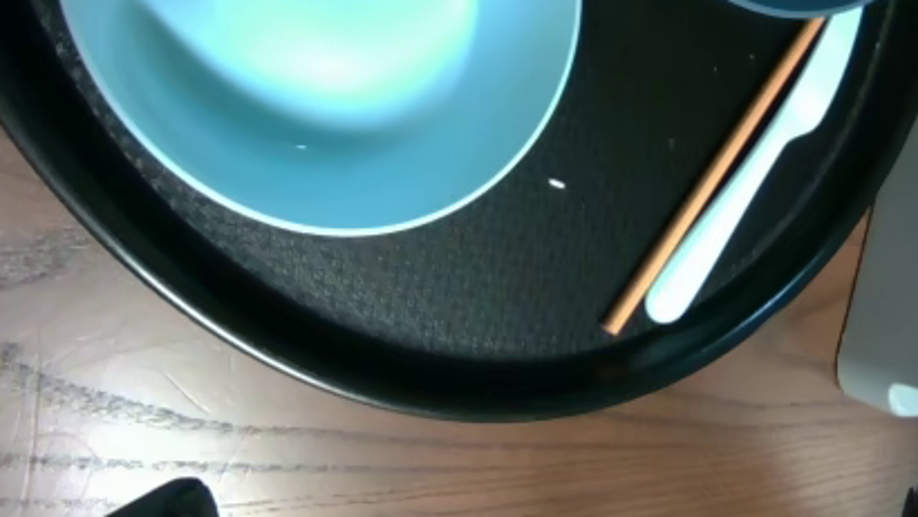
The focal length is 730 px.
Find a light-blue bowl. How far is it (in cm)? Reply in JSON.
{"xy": [321, 1], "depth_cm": 20.5}
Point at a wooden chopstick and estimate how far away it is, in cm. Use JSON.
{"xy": [699, 198], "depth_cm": 29.1}
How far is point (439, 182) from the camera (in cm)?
20.0
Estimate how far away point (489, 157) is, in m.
0.20
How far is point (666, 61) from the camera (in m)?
0.27
